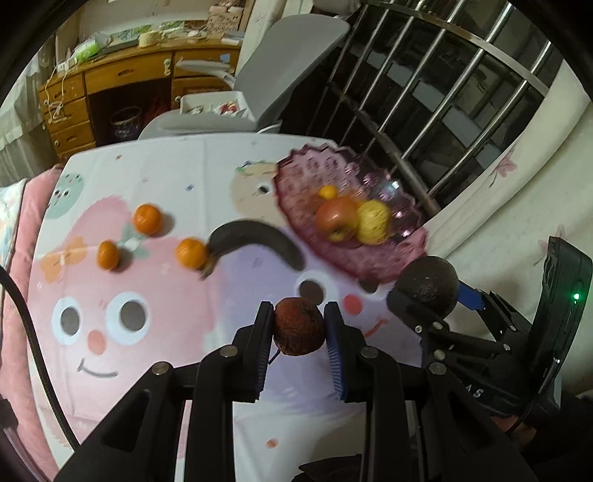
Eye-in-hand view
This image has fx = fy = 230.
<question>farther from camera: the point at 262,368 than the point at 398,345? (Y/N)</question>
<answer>N</answer>
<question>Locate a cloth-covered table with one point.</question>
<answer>155,159</answer>
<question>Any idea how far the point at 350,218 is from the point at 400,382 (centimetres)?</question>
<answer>27.9</answer>
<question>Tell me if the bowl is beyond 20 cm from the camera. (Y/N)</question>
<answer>Y</answer>
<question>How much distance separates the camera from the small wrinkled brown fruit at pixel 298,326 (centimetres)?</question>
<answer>10.5</answer>
